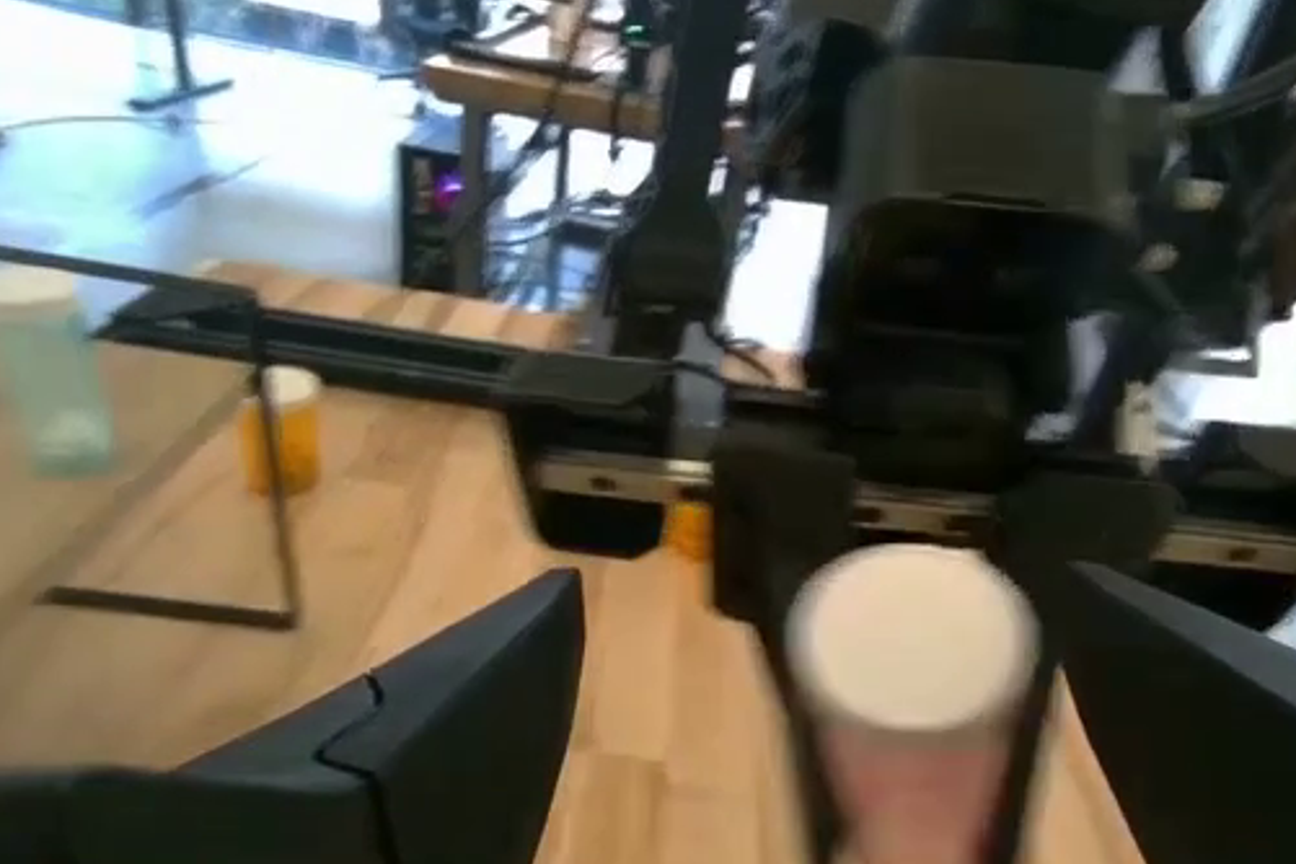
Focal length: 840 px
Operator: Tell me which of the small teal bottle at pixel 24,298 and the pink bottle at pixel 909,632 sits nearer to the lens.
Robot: pink bottle
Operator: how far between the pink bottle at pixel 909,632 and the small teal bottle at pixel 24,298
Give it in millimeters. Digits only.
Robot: 274
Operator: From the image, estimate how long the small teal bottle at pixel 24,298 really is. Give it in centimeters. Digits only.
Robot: 6.6
